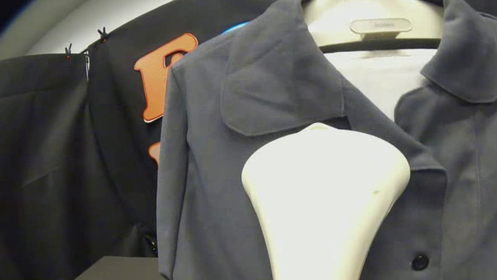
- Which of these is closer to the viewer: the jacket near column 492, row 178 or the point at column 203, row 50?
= jacket near column 492, row 178
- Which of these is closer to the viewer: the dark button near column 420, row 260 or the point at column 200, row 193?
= dark button near column 420, row 260
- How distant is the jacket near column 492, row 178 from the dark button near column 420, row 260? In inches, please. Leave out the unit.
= 4.0
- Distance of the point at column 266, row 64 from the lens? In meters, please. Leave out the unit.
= 0.193
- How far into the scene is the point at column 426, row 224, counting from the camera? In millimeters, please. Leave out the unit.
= 140
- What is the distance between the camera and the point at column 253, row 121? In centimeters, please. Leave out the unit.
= 19.2
